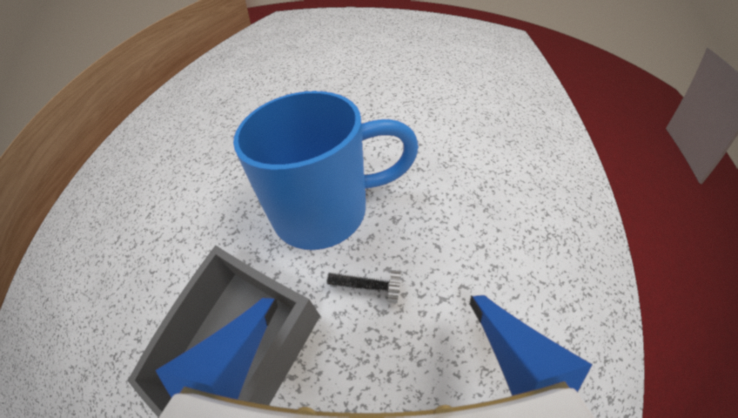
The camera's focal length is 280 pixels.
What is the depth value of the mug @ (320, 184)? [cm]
Approximately 13.6 centimeters.
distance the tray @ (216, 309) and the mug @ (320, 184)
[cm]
Approximately 10.7 centimeters.
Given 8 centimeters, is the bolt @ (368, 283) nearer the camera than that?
No.
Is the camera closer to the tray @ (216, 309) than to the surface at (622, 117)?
Yes.
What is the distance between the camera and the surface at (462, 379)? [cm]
Approximately 12.9 centimeters.
